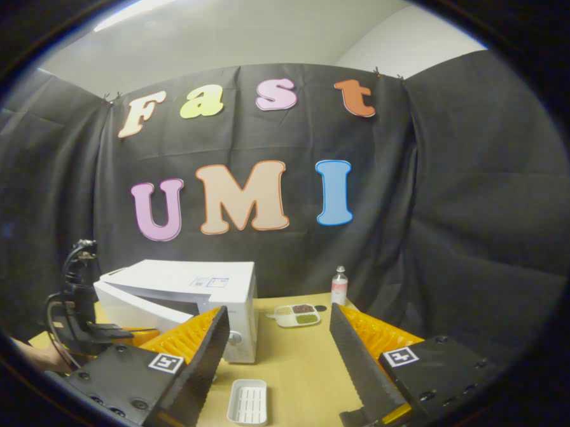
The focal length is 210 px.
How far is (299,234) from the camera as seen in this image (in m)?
0.884

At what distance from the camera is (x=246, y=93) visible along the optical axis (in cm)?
80.8

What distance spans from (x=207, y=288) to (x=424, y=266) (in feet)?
3.010

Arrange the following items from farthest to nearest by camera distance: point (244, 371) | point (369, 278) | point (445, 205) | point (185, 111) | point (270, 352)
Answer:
point (369, 278), point (185, 111), point (445, 205), point (270, 352), point (244, 371)

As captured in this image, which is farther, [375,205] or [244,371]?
[375,205]

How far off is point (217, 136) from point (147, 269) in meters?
0.665

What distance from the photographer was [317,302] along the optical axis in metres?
0.784

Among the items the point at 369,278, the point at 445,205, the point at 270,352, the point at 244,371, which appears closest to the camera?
the point at 244,371

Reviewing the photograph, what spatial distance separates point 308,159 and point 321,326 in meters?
0.760

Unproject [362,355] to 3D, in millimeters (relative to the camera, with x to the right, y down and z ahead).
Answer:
(42, 84, 77)

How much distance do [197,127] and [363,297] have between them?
127.0cm

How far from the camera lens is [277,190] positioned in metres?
0.850

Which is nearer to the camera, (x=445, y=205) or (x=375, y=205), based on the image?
(x=445, y=205)

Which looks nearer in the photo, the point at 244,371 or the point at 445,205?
the point at 244,371

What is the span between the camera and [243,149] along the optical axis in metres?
0.825

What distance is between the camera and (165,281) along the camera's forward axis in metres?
0.440

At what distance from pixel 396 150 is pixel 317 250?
66.7cm

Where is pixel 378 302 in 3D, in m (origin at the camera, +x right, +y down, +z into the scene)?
(0.537, 0.558, 0.964)

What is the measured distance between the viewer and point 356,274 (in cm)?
93.3

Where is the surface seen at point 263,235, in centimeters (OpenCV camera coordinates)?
(-9.0, 10.6, 85.9)

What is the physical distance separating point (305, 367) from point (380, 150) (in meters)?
1.024

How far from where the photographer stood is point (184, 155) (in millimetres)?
788

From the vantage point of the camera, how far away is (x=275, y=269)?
2.863ft
